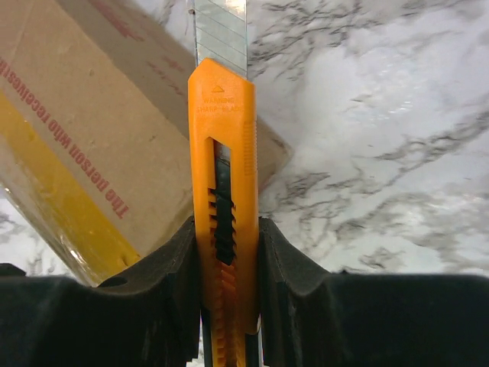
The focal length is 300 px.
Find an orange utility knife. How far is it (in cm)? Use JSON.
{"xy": [221, 95], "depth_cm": 9.6}
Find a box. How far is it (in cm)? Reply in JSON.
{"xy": [95, 154], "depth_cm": 16.0}
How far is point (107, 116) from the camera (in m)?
0.15
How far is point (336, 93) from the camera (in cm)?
24.6
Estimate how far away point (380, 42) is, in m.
0.23
